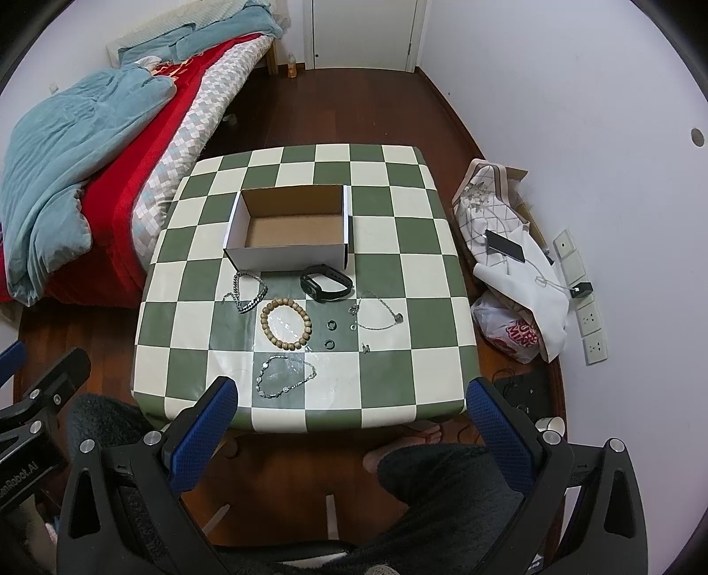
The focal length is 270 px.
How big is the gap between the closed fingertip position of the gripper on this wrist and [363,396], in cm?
24.8

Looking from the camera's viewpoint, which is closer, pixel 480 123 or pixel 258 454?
pixel 258 454

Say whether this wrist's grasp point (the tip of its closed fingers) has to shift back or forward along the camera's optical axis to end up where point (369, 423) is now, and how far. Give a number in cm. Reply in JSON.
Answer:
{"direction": "forward", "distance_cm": 21.8}

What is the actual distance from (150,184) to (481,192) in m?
0.999

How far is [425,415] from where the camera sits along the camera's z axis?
35.3 cm

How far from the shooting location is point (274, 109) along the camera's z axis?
1.375m

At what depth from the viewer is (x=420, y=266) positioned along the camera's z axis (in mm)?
440

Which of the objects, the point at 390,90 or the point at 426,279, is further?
the point at 390,90

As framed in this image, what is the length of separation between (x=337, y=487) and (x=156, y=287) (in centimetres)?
69.5

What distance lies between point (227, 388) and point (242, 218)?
388mm

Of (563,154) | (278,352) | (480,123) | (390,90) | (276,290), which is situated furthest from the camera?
(390,90)

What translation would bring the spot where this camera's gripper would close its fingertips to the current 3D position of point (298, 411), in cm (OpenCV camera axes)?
(-7.5, 11.4, 21.6)

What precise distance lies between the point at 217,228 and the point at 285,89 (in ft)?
5.822

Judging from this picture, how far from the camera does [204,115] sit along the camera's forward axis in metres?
0.641

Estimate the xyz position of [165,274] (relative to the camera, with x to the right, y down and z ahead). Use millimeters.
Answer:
(-341, -48, 414)

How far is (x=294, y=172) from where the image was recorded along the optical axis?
516 mm

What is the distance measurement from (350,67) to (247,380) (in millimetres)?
2517

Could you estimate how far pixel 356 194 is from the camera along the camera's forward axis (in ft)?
1.626

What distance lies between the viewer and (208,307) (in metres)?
0.395

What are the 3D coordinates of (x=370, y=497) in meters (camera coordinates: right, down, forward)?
(0.053, 0.578, 0.650)

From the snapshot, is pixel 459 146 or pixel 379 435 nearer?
pixel 379 435

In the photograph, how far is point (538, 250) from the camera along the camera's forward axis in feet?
2.508

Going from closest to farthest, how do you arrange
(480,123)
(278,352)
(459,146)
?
(278,352)
(480,123)
(459,146)

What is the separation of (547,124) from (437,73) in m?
1.247

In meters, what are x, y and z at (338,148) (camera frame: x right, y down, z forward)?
(-0.031, -0.346, 0.552)

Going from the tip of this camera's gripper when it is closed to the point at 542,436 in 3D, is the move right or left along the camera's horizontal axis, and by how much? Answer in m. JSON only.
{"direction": "right", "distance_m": 0.059}

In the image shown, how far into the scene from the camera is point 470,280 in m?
0.939
